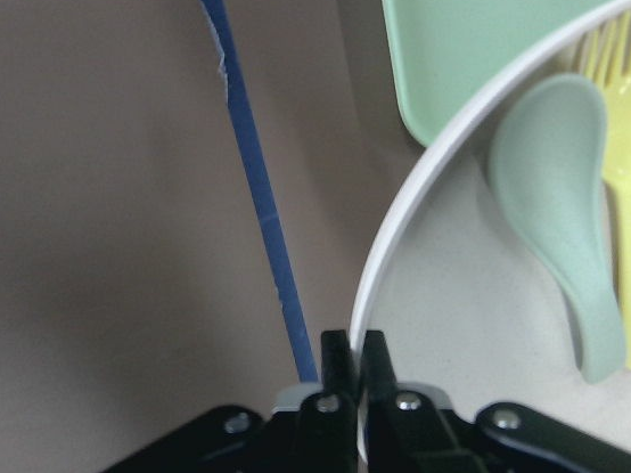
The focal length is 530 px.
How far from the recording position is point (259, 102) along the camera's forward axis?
0.773 ft

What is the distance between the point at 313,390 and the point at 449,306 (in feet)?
0.242

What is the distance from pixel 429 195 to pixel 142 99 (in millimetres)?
130

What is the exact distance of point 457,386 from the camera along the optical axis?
0.631ft

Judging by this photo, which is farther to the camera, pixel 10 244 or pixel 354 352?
pixel 10 244

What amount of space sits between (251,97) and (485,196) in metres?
0.115

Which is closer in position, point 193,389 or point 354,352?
point 354,352

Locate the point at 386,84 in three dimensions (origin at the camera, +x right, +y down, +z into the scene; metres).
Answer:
(0.034, -0.071, 0.251)

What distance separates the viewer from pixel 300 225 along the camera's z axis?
257mm

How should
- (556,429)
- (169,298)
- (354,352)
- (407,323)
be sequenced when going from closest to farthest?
(556,429), (354,352), (407,323), (169,298)

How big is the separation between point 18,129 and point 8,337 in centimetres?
9.0

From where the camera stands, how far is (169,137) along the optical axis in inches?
8.98

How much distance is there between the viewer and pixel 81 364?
0.242 m

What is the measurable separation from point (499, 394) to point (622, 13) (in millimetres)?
134

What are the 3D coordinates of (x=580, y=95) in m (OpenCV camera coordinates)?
(0.080, -0.043, 0.160)

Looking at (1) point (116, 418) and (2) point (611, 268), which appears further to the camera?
(1) point (116, 418)

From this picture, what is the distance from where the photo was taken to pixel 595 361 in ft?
0.663

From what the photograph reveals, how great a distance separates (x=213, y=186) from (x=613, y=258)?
0.163 meters

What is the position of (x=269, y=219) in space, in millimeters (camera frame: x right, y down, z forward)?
(-22, -8, 251)

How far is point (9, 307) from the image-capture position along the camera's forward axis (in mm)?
227

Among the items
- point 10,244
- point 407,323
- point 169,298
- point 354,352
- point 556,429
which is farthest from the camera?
point 169,298

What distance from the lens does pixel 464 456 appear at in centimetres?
8.7

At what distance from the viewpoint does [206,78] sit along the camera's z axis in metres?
0.226
